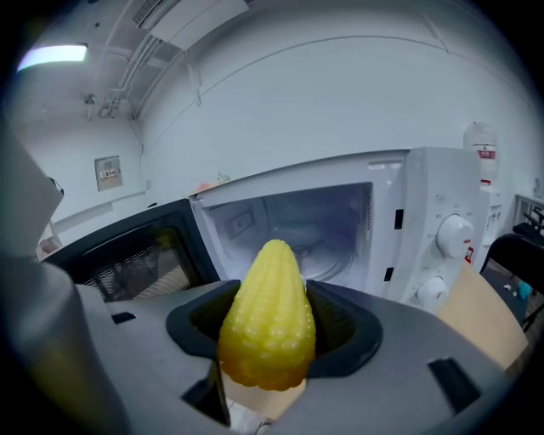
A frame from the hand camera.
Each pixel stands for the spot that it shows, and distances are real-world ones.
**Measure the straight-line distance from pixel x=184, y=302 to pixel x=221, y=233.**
25.1 centimeters.

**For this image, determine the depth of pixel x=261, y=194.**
16.7 centimeters.

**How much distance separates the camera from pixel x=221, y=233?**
28.9 centimeters.

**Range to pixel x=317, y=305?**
7.3 centimeters.

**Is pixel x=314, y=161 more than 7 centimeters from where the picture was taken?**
Yes.

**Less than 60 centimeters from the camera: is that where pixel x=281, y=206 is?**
Yes.

